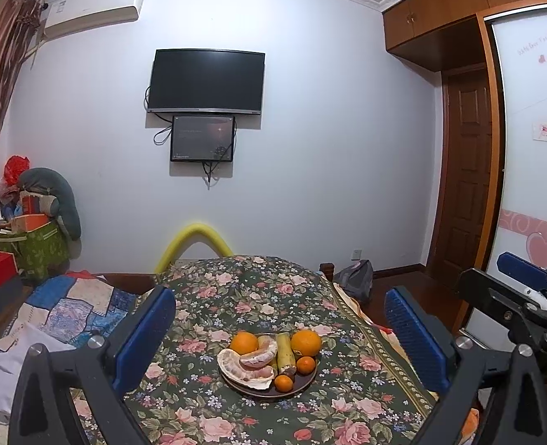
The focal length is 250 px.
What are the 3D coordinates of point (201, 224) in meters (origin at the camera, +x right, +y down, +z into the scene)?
(-0.476, 0.016, 1.646)

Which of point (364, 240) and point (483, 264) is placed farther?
point (364, 240)

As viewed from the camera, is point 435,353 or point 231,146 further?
point 231,146

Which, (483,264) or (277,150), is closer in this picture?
(483,264)

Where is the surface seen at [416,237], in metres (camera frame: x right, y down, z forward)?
(1.403, 0.160, 2.217)

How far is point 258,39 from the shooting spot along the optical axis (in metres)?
1.435

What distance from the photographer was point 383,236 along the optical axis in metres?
2.090

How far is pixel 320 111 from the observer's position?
5.503 feet

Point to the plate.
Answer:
(305, 379)

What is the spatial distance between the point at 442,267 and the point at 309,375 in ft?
7.286

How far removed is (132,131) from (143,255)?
2.730 ft

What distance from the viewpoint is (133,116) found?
53.70 inches

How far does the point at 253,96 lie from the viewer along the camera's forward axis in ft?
4.839

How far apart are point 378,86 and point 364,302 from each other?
5.533ft

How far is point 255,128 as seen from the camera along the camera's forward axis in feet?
5.236

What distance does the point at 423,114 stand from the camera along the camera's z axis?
191.3 centimetres

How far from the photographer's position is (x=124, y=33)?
46.18 inches

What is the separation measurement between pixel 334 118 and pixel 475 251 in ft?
5.320
